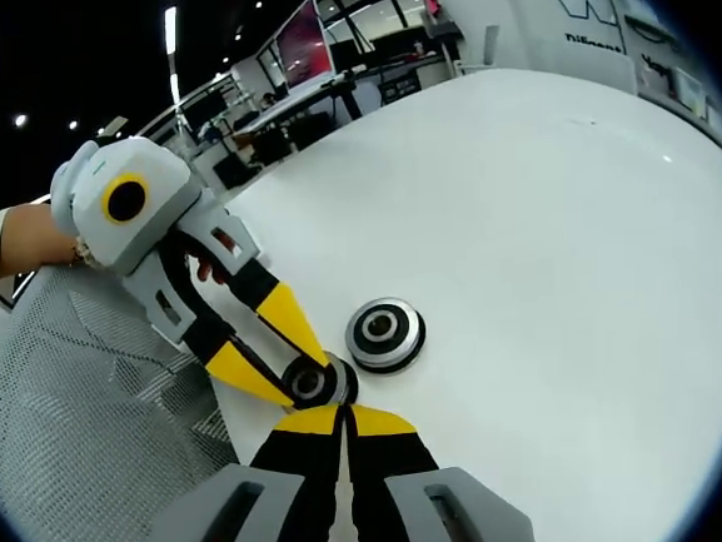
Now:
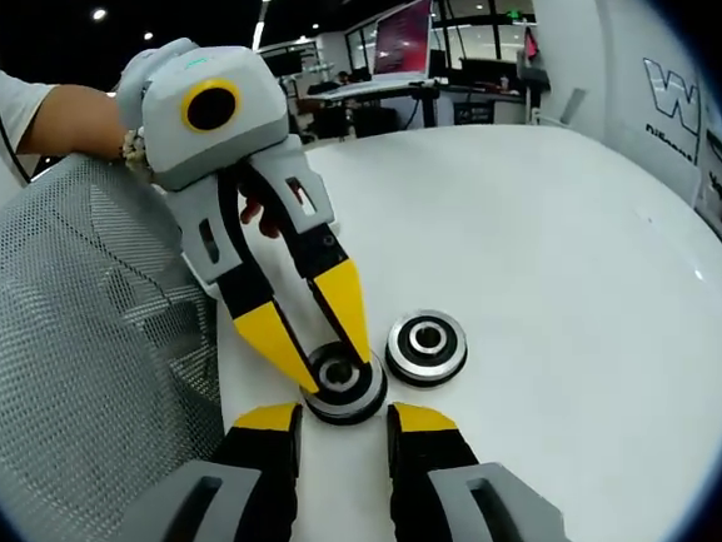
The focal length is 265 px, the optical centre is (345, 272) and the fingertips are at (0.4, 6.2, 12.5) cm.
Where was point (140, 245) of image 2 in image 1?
[128, 331]
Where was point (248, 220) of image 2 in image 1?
[205, 277]
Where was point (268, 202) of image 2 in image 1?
[205, 256]
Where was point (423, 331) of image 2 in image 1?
[374, 321]
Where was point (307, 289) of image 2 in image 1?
[260, 320]
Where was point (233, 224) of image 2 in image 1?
[183, 286]
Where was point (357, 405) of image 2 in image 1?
[331, 405]
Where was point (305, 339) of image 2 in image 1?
[276, 363]
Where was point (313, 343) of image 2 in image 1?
[283, 364]
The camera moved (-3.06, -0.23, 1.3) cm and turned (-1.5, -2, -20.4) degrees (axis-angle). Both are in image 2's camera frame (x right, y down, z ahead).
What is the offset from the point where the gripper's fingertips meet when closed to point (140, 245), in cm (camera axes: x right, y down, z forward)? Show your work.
Match in image 1: (128, 331)
Lens distortion: too large to triangulate
Depth by eye ~ 17.0 cm
Right of the camera ~ -16.8 cm
Down from the camera ~ -2.2 cm
Offset = (right, down, depth) - fingertips = (-16.8, -2.2, 17.0) - (0.4, 6.2, 12.5) = (-17.2, -8.4, 4.5) cm
If I closed now, would that point be between the fingertips? no
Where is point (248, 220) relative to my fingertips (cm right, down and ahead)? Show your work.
Match in image 1: (205, 277)
Lens distortion: too large to triangulate
Depth by eye ~ 19.9 cm
Right of the camera ~ -7.7 cm
Down from the camera ~ -4.1 cm
Offset = (right, down, depth) - fingertips = (-7.7, -4.1, 19.9) - (0.4, 6.2, 12.5) = (-8.1, -10.3, 7.4) cm
If I closed now, would that point be between the fingertips? no
